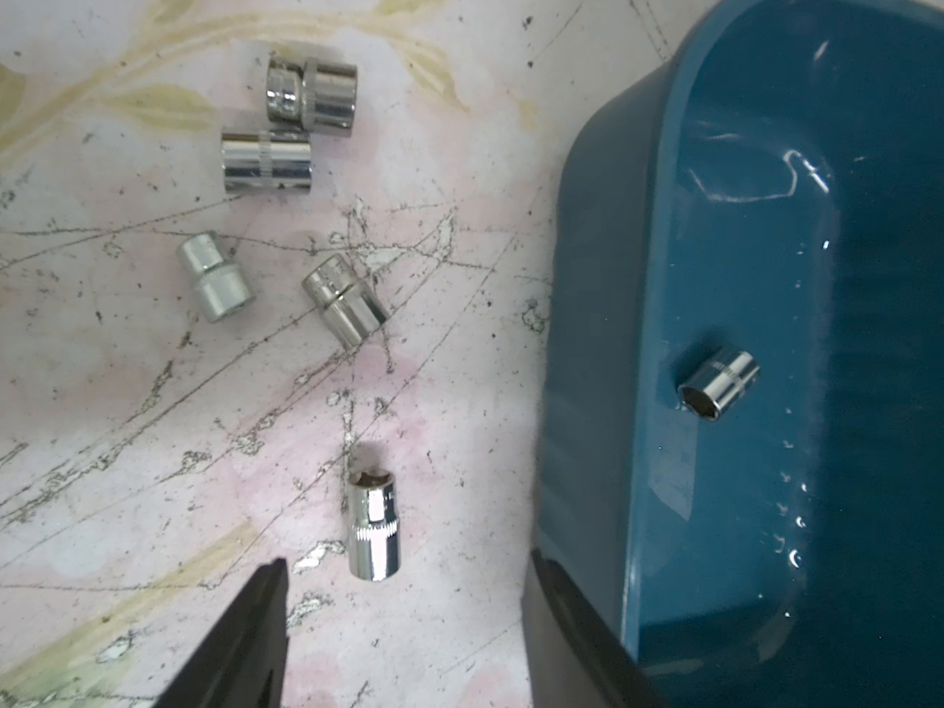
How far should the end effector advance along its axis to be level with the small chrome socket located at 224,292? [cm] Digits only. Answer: 6.6
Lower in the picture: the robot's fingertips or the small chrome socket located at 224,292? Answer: the robot's fingertips
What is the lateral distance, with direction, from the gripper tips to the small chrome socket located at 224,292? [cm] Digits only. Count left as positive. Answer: +5.3
